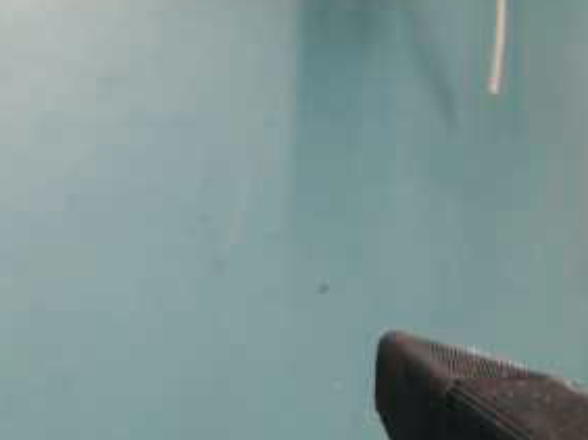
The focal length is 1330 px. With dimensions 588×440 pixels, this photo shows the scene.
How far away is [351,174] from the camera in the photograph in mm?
343

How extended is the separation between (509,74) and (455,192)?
4.7cm

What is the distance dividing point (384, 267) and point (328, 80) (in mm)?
62

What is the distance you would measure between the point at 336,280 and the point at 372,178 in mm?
34

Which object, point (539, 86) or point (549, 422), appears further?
point (539, 86)

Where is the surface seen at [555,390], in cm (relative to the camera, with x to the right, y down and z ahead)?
(2.6, 1.7, 13.5)

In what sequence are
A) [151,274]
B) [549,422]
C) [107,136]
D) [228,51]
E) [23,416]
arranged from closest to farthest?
1. [549,422]
2. [23,416]
3. [151,274]
4. [107,136]
5. [228,51]

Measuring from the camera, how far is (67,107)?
0.34 m

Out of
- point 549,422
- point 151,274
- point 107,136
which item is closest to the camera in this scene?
point 549,422

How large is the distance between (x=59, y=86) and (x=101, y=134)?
0.02 m

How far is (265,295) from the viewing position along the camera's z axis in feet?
1.04

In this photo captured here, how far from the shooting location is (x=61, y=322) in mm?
303

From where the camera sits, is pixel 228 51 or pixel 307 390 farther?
pixel 228 51

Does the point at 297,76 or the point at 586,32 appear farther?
the point at 586,32

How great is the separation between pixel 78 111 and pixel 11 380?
0.08 metres

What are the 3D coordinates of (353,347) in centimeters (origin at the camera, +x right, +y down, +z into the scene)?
(1.4, 3.0, 31.1)

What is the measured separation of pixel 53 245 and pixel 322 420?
77 millimetres

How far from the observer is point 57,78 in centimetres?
34.9

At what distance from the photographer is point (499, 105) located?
36.5 centimetres

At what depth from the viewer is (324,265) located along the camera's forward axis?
32.4 centimetres

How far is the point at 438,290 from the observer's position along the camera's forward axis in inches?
12.78

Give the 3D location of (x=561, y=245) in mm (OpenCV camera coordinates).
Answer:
(66, 6, 339)

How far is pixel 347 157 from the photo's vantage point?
0.35 m
